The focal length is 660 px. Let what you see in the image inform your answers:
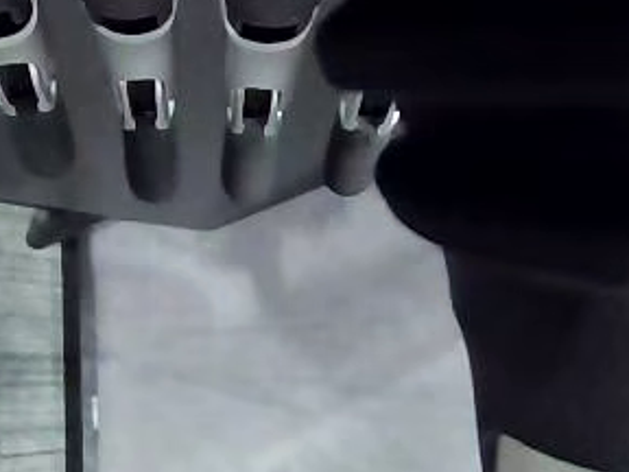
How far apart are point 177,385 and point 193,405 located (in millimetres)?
31

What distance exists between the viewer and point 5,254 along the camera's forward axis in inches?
26.30

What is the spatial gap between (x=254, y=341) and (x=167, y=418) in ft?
0.517

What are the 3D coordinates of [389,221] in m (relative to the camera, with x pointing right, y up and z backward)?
(0.047, 0.008, -0.429)

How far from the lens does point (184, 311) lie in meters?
0.600

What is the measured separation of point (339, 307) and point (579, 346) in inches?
15.68

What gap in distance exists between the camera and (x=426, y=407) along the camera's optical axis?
0.396 metres

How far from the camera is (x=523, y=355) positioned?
2.51 inches

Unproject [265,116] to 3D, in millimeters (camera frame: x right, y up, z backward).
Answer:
(-10, 24, -136)

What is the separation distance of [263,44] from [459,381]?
310 millimetres

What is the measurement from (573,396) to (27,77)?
109mm

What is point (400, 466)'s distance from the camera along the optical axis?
40.5 cm

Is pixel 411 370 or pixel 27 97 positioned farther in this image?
pixel 411 370

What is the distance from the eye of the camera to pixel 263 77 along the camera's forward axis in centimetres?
11.8

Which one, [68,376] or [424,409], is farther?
[68,376]

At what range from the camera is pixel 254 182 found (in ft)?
0.532

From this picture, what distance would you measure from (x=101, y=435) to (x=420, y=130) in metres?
0.722

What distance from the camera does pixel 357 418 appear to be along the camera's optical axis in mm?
435

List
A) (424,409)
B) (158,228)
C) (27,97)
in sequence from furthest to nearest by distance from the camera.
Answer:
(158,228), (424,409), (27,97)

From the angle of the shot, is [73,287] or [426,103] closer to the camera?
[426,103]

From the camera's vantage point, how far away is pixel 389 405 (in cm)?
41.6

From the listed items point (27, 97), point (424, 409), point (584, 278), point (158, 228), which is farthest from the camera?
point (158, 228)

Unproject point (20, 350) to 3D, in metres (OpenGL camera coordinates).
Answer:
(-0.305, -0.119, -0.658)
